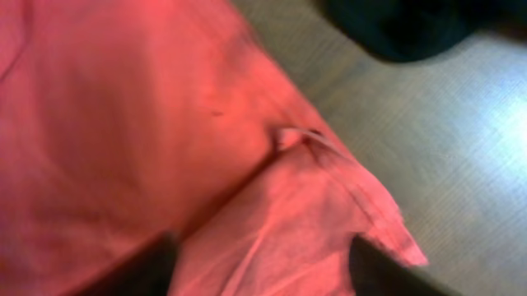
the black garment at (405, 30) lateral position vs fingertips - 7.0 centimeters to the right.
gripper line to the black garment at (405, 30), vertical (wrist cam) - 7.0 centimeters up.
gripper advance to level with the black garment at (405, 30) - 6.9 centimeters.
